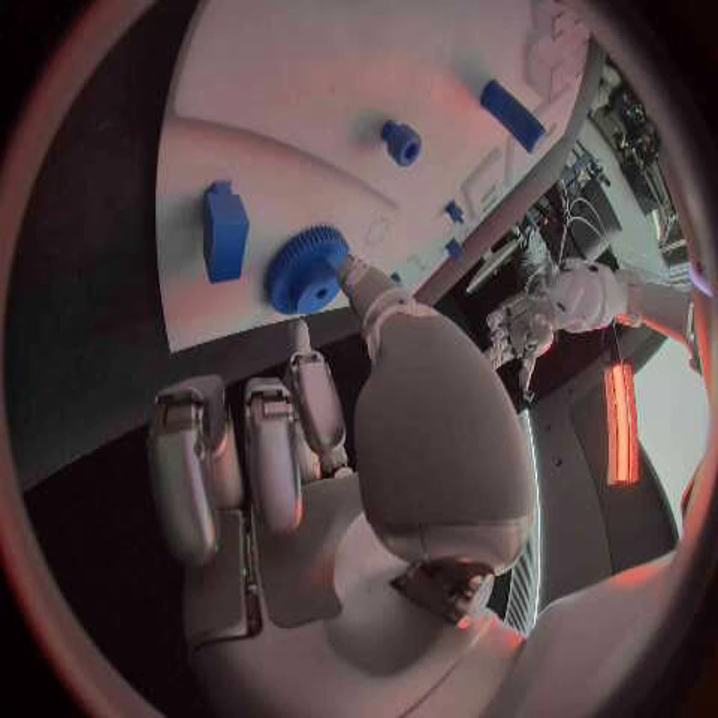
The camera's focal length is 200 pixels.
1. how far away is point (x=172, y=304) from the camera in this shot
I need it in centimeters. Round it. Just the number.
8
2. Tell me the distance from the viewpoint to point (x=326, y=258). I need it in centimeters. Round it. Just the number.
12
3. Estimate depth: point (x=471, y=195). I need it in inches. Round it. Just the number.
7
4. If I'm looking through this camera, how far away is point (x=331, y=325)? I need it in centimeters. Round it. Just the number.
28
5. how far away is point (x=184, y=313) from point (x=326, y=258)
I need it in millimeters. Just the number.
90
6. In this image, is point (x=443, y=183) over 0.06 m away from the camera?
yes
